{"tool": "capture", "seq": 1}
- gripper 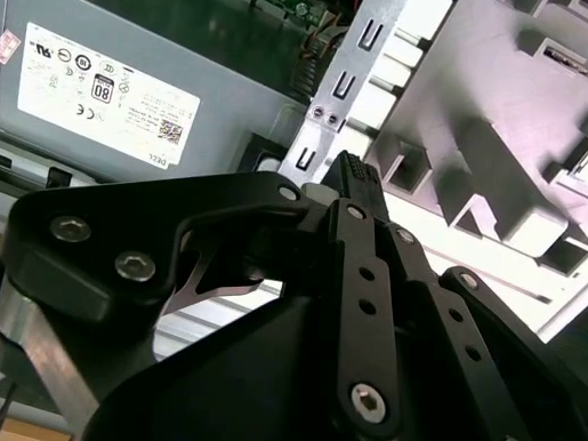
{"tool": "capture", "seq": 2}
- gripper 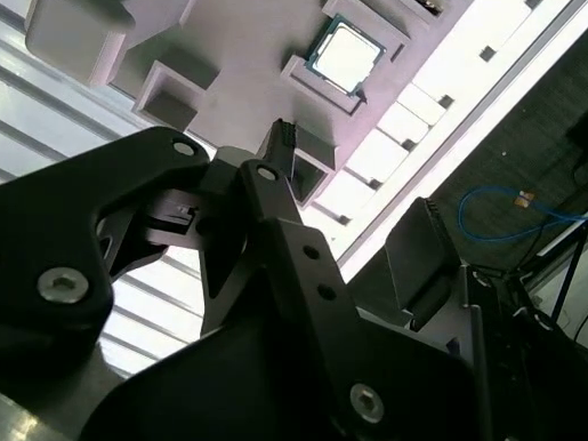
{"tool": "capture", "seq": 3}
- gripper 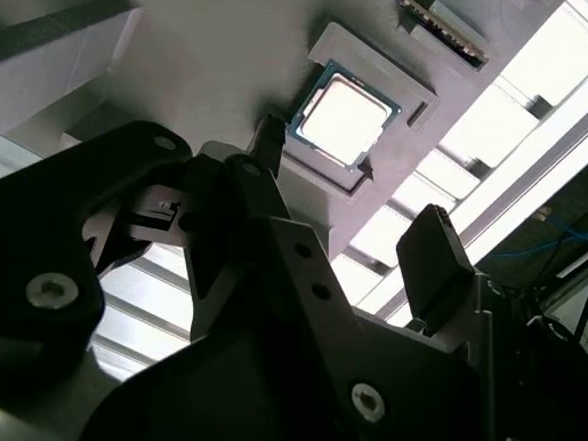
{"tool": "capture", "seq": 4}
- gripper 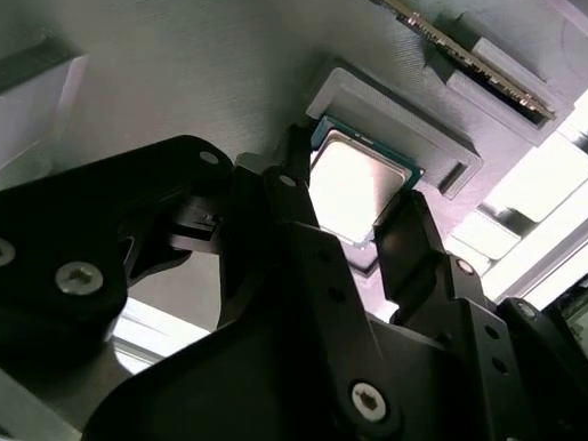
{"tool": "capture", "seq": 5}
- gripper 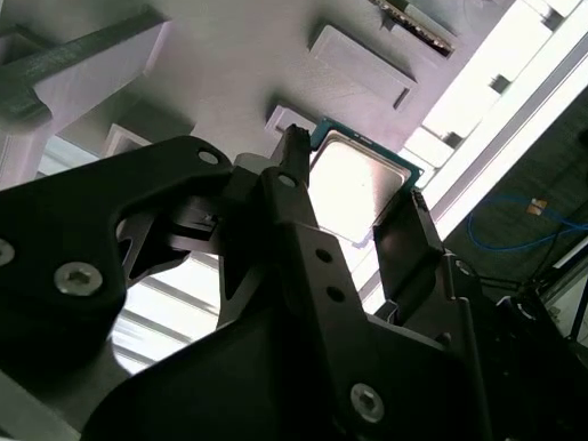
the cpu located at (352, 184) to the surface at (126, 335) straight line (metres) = 0.28
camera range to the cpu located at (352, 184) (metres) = 0.15
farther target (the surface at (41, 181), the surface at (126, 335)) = surface at (126, 335)
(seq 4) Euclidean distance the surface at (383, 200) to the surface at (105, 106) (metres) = 0.10
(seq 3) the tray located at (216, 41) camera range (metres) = 0.19
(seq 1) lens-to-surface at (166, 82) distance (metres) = 0.20
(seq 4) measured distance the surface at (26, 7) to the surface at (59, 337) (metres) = 0.12
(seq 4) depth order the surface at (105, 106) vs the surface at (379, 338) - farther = surface at (105, 106)
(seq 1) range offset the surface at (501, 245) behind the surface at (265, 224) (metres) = 0.32
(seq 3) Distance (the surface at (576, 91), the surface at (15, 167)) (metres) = 0.28
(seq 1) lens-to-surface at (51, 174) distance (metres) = 0.22
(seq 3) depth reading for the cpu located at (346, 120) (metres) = 0.20
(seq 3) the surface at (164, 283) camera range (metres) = 0.28
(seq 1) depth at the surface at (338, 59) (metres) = 0.18
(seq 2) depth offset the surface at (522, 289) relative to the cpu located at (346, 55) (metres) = 0.98
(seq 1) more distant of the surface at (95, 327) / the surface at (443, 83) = surface at (443, 83)
